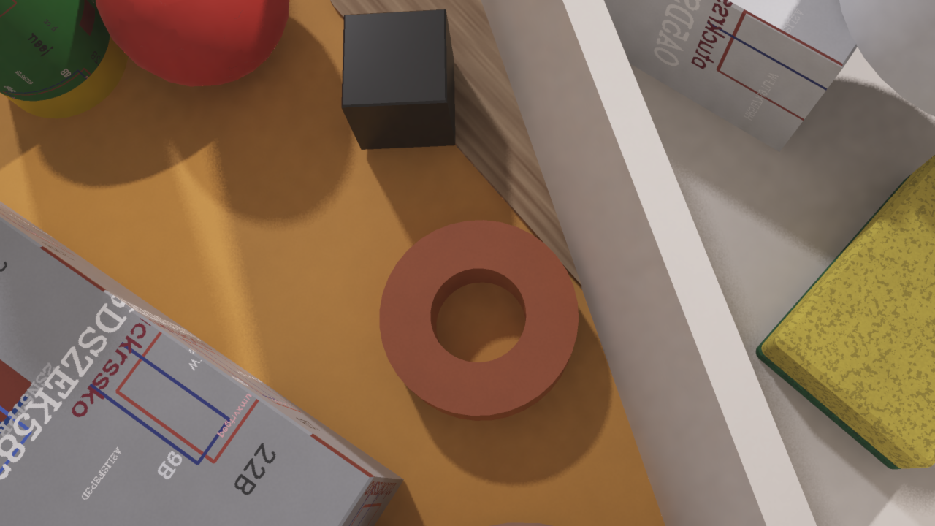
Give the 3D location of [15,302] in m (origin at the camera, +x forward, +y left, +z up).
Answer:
(0.236, 0.134, -0.012)

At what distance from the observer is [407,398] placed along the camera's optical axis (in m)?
0.279

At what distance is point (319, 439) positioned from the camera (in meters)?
0.220

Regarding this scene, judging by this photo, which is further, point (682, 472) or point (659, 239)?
point (682, 472)

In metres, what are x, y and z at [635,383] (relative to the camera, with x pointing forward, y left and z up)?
(0.238, -0.050, -0.036)

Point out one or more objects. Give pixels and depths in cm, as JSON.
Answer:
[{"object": "cube", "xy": [399, 79], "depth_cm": 27.1}]

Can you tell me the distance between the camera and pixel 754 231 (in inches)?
11.19

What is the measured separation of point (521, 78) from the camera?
27.7 cm

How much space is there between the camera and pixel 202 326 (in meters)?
0.291

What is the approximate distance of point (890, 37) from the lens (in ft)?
0.725

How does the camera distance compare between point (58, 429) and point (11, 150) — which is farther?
point (11, 150)

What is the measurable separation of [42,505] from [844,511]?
24.1 centimetres

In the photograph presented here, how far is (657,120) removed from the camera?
298mm

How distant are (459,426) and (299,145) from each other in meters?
0.124

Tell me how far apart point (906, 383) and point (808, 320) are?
0.033 metres

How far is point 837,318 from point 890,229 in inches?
1.39

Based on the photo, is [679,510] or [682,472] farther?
[679,510]

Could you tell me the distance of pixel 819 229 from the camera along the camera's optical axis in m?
0.283
